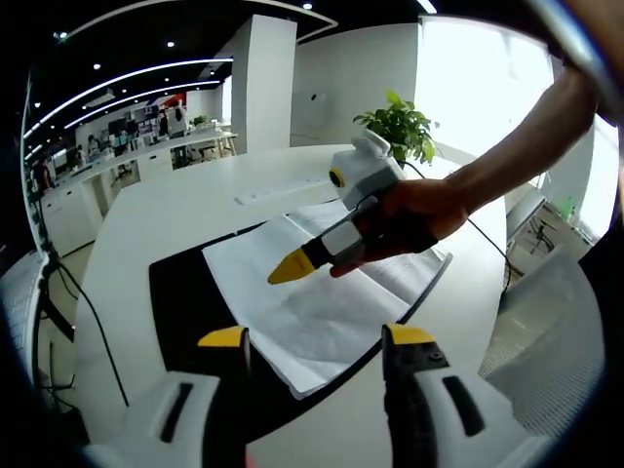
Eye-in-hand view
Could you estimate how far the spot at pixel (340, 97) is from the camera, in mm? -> 2589 millimetres.
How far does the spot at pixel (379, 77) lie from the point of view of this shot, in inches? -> The depth is 81.3 inches.
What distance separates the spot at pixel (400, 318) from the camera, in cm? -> Roughly 22.9 centimetres.
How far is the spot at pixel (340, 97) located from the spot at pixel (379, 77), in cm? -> The distance is about 71.1 centimetres.
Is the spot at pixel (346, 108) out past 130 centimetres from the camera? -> Yes
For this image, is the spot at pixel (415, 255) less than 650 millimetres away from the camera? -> Yes
